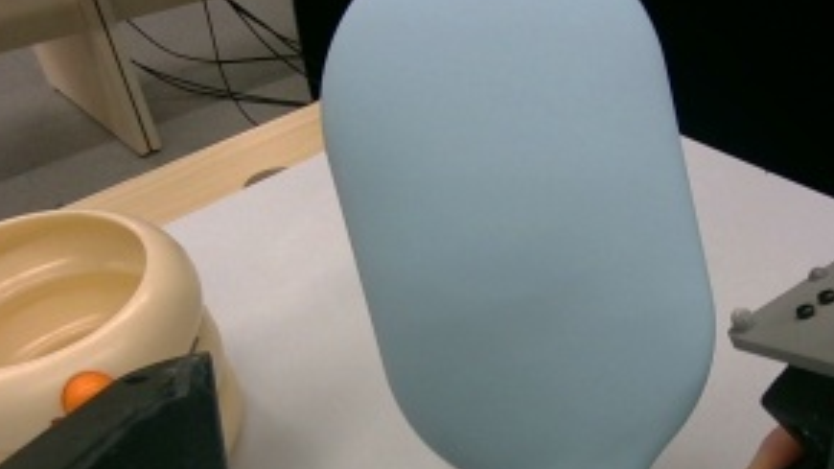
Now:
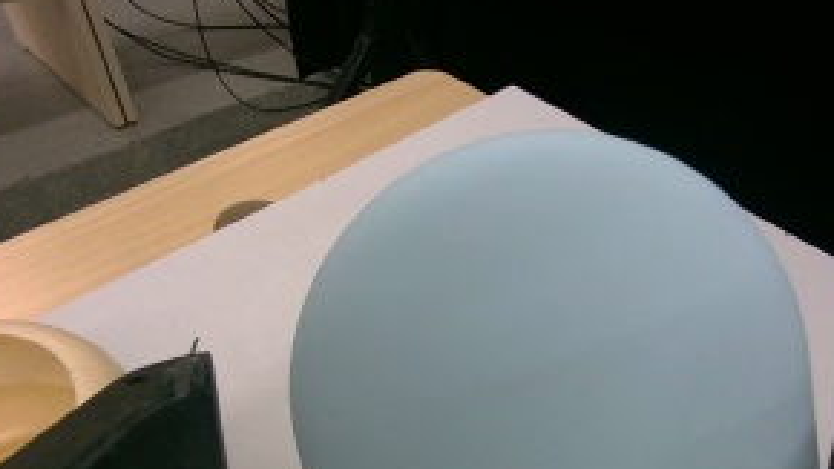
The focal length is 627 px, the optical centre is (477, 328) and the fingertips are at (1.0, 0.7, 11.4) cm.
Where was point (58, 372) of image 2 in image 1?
[137, 257]
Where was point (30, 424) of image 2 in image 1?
[106, 316]
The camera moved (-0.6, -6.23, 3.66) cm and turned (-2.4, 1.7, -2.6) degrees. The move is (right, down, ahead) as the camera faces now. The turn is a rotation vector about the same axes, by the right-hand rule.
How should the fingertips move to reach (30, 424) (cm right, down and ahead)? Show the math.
Same point in image 1: (106, 316)
Lens distortion: small
Without the rotation = (106, 316) rotated by (2.4, -1.7, 2.6) degrees = (81, 272)
Shift in y = 272 − 424 = -152 px
Pixels from centre = 272 − 328 = -56 px
Depth = (focal length × move down − pixels from centre × move ahead) ÷ shift = (627 × (-6.23) − (-56) × 3.66) ÷ (-152) = (-3906.21 − (-204.96)) ÷ (-152) = -3701.25 ÷ (-152) = 24.4 cm
Right of the camera ≈ -17.7 cm
Down from the camera ≈ 3.8 cm
From the fingertips = (right, down, depth) − fingertips = (-17.7, 3.8, 24.4) − (1.0, 0.7, 11.4) = (-18.7, 3.1, 13.0) cm
Between the fingers? no
